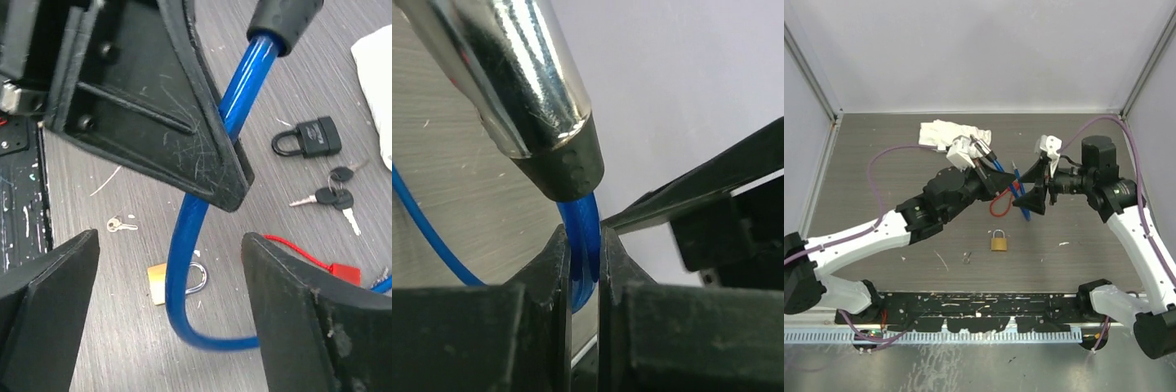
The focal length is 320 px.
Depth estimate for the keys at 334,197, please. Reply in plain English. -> Roughly 43.2 centimeters.
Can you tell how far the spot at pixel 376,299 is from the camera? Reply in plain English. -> Maybe 7.3 centimeters.
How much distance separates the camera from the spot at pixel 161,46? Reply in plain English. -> Looks like 11.9 centimeters.
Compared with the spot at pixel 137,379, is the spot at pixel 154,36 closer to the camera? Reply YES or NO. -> YES
